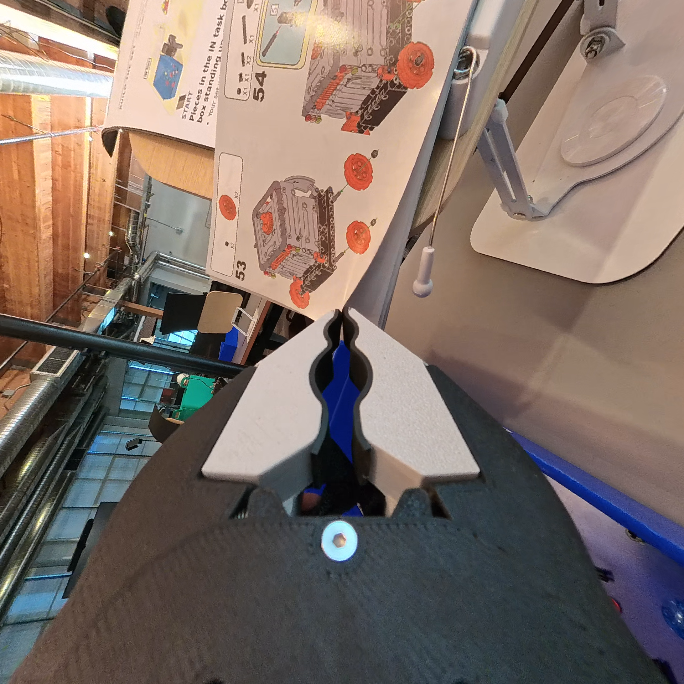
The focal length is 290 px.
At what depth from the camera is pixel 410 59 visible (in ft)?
0.387

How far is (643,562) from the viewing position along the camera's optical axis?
0.512 feet

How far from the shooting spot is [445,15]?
111 millimetres

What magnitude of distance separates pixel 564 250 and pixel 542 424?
0.140 meters

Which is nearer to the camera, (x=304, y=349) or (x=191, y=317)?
(x=304, y=349)

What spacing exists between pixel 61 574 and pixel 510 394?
7.924 metres

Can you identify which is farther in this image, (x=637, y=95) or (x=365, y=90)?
(x=637, y=95)

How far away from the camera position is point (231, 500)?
5.9cm

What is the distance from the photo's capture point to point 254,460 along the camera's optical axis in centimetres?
6.6

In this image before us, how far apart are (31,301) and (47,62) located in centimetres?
314.6

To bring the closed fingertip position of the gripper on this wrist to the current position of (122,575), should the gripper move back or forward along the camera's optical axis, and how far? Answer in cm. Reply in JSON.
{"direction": "back", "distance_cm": 10.3}

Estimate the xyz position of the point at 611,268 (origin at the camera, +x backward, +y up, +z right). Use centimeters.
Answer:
(-20.2, 5.2, 19.0)

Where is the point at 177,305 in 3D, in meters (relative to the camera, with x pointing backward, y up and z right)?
(-1.732, 0.223, -0.992)

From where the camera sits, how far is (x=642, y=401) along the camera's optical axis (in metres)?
0.174

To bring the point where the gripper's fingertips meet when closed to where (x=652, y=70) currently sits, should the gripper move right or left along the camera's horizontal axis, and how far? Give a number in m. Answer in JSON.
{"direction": "right", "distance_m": 0.224}

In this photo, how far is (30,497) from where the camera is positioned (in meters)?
4.499

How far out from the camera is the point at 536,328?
239 mm

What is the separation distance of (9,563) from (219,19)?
7.247 metres

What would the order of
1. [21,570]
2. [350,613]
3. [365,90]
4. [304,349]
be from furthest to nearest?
[21,570]
[365,90]
[304,349]
[350,613]

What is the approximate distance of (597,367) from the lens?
0.647 ft

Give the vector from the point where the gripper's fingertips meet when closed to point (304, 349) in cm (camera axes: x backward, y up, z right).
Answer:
(4.8, -1.8, -1.4)

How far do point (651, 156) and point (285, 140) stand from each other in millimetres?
250

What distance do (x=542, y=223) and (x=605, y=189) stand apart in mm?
44

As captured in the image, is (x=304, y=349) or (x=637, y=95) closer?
(x=304, y=349)

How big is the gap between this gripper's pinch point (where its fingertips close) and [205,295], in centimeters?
193.0

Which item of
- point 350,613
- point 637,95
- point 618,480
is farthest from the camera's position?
point 637,95

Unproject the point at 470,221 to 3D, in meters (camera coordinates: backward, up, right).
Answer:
(-0.335, 0.141, 0.150)
